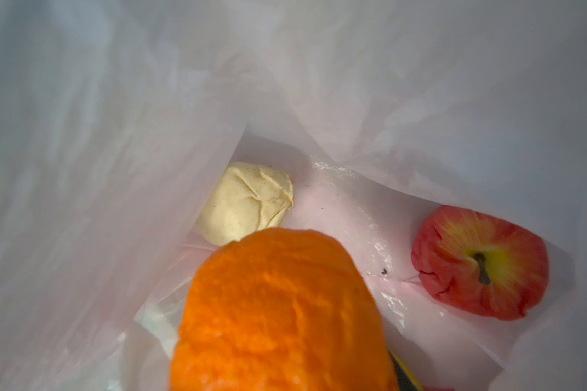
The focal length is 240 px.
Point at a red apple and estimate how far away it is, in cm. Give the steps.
Position in the image: (479, 260)
Edge pixels: (464, 310), (495, 217)
Size in the image = sqrt((495 - 464)**2 + (310 - 217)**2) = 98 px
Real size ~ 5.6 cm
Depth = focal length * real size / size in the image = 240 * 5.6 / 98 = 13.7 cm
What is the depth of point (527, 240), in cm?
13.8
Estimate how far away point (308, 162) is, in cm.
23.0
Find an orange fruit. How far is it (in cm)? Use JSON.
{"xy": [280, 323], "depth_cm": 6.5}
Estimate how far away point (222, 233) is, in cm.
17.6
